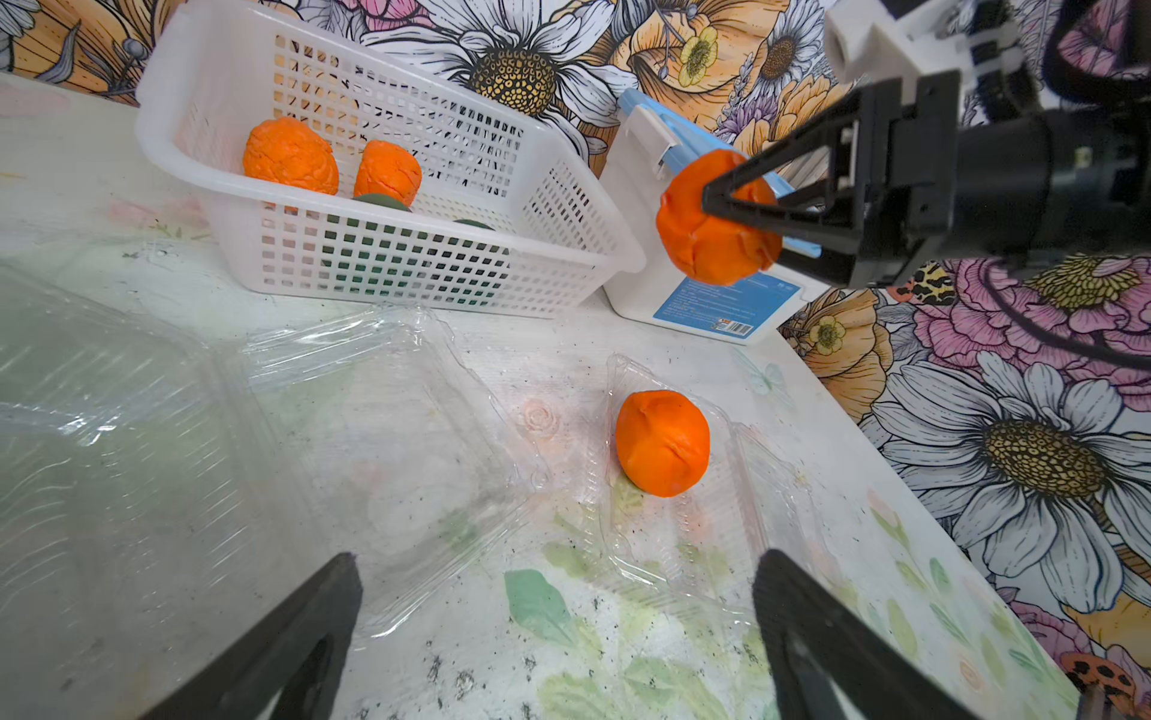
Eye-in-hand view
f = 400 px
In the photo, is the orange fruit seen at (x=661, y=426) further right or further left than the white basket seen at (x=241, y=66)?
right
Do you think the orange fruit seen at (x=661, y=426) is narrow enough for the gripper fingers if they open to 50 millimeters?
no
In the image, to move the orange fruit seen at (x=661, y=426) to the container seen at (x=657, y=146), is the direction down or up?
up
